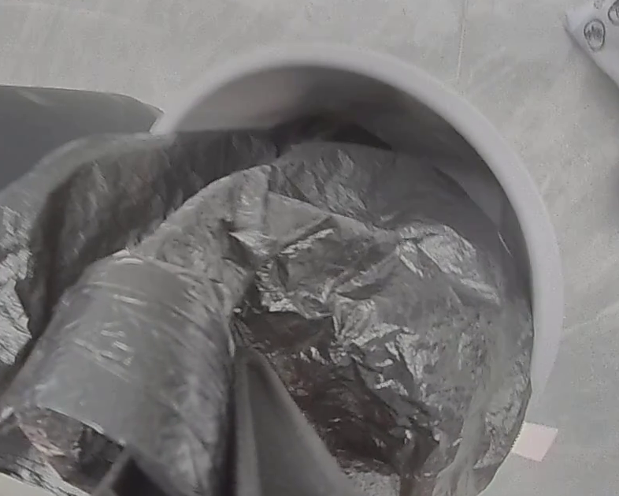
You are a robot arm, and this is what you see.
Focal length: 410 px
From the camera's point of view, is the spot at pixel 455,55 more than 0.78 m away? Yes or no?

No

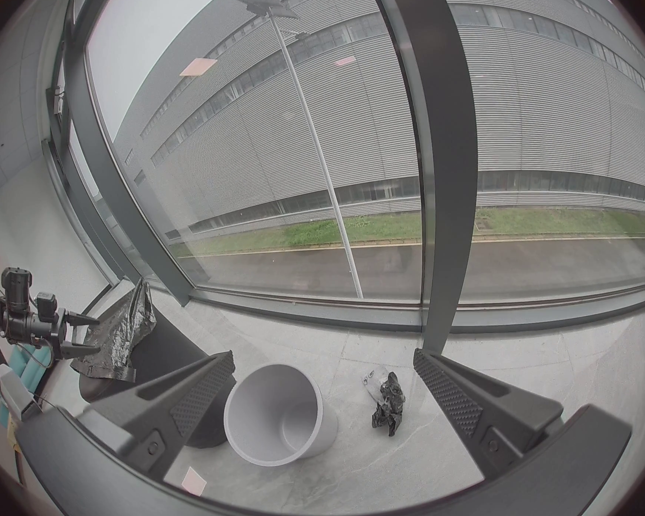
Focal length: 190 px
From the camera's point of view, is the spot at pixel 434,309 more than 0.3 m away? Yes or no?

Yes

